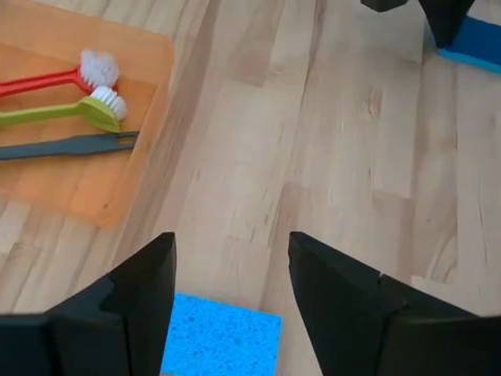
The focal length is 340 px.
After rotating the image 180 degrees, would the blue sponge @ (223, 337) be shown higher than the red brush @ (95, 73)? yes
If the camera image were accidentally flipped horizontally twice, which side of the gripper would the red brush @ (95, 73) be on, left or right? left
Which edge should a side-to-side scan start from, right or left, if the red brush @ (95, 73) is meant to come ahead of the blue sponge @ (223, 337)? left
